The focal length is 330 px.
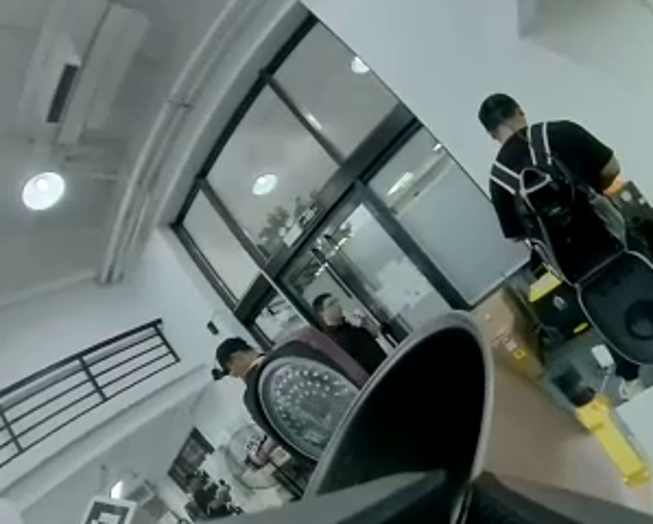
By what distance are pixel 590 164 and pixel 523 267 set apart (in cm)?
208.6

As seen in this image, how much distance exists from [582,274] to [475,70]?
7.783 feet

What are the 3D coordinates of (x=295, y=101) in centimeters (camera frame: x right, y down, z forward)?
(-43.3, -183.6, 390.0)

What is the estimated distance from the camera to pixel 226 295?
4.951 m

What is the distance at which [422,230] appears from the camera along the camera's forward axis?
10.846 ft

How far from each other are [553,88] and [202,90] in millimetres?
3830

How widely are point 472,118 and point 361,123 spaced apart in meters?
1.228

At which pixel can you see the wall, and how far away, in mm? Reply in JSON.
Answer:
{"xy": [422, 53], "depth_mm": 2790}

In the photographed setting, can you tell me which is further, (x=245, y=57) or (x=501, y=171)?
(x=245, y=57)

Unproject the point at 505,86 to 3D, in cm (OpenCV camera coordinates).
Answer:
(138.3, -158.6, 242.0)

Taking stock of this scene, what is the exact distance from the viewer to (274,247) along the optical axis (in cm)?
438.4

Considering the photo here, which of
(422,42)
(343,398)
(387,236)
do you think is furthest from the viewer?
(387,236)

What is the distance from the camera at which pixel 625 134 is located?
1.879 m

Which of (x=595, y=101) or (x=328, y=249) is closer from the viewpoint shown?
(x=595, y=101)

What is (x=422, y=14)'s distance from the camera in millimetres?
2705

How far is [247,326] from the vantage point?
4814 mm

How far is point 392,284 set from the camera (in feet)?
11.759

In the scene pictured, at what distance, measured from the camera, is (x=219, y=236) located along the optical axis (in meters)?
4.908
